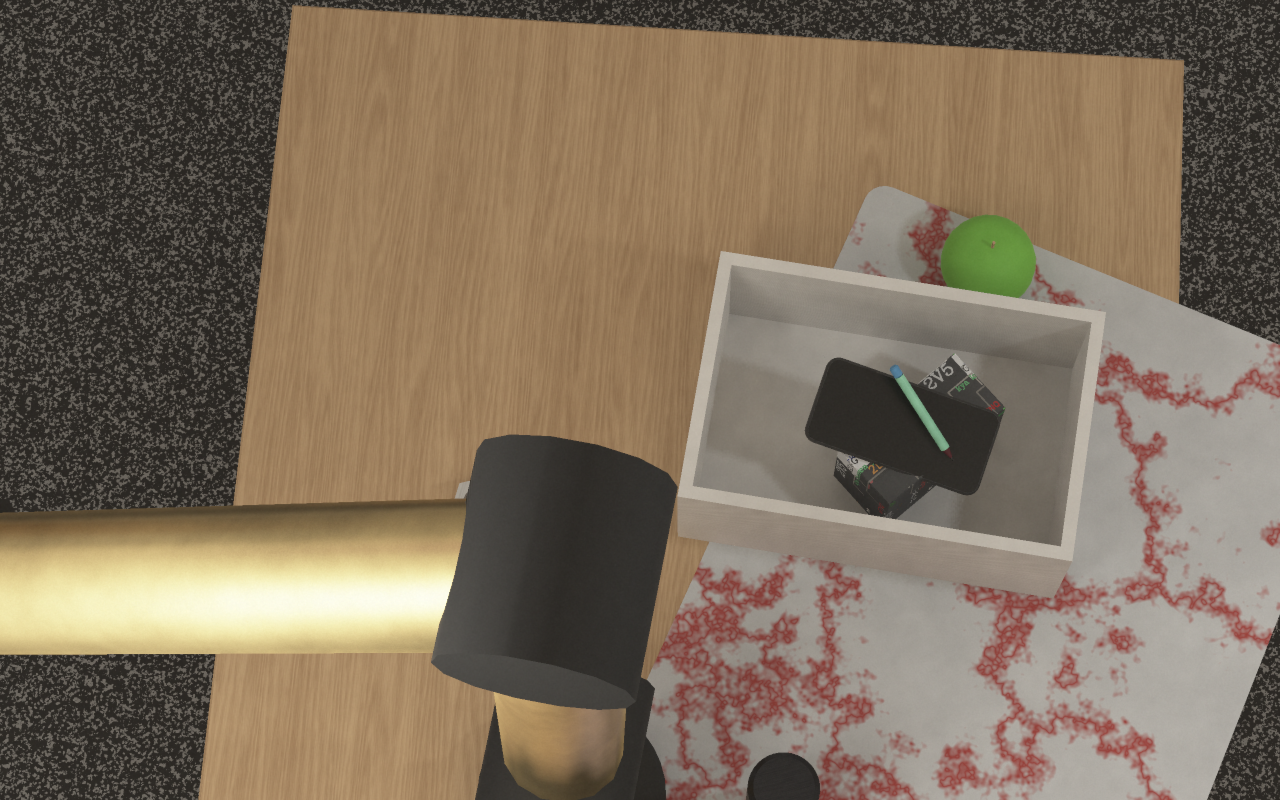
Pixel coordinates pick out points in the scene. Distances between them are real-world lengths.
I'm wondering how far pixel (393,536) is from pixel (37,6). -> The distance is about 1.85m.
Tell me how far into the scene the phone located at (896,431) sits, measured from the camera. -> Depth: 2.27m.
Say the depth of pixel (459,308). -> It's roughly 2.41m from the lens.
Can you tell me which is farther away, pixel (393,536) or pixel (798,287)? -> Pixel (798,287) is further.
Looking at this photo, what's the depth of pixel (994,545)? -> 2.22m or so.
